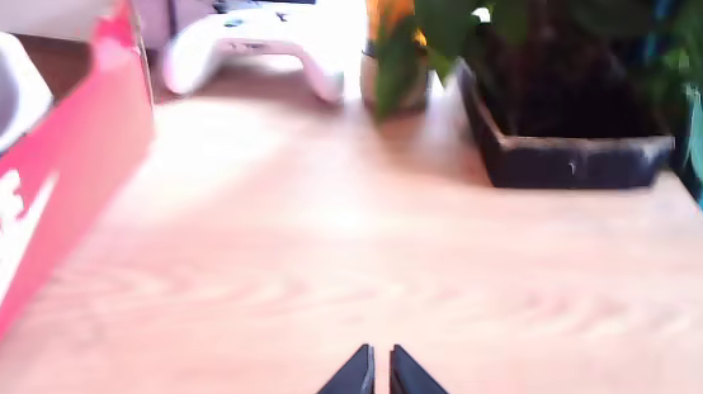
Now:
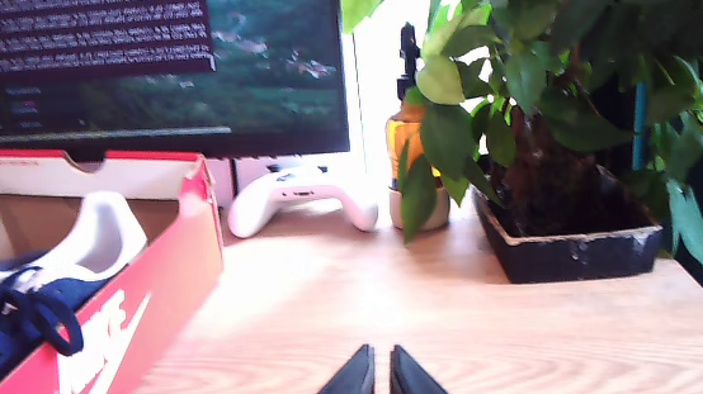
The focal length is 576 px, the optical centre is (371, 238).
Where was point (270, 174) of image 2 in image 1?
[217, 15]
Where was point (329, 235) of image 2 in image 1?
[285, 102]
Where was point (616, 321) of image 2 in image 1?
[607, 246]
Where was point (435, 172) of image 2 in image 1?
[420, 38]
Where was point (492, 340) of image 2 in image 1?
[471, 259]
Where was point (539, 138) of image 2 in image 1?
[552, 13]
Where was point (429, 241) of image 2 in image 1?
[403, 124]
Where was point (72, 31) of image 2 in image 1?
out of view
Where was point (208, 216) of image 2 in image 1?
[134, 69]
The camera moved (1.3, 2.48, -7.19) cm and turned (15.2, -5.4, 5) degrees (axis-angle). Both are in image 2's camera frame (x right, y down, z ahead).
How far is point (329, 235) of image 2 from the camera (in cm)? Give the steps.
Match in image 1: (285, 102)
Lens distortion: small
Corrected for the turn = (285, 102) rotated by (-15.2, 5.4, -5) degrees = (337, 263)
Disparity in y = 263 − 235 = 28 px
Pixels from centre = 263 − 238 = 25 px
Depth = (focal length × move down − pixels from centre × move ahead) ÷ disparity = (576 × 2.48 − 25 × (-7.19)) ÷ 28 = (1428.48 − (-179.75)) ÷ 28 = 1608.23 ÷ 28 = 57.4 cm
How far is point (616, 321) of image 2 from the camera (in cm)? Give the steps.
Match in image 1: (607, 246)
Lens distortion: small
Corrected for the turn = (607, 246) rotated by (-15.2, 5.4, -5) degrees = (690, 382)
Disparity in x = 690 − 616 = 74 px
Pixels from centre = 690 − 371 = 319 px
Depth = (focal length × move right − pixels from centre × move ahead) ÷ disparity = (576 × 1.3 − 319 × (-7.19)) ÷ 74 = (748.8 − (-2293.61)) ÷ 74 = 3042.41 ÷ 74 = 41.1 cm
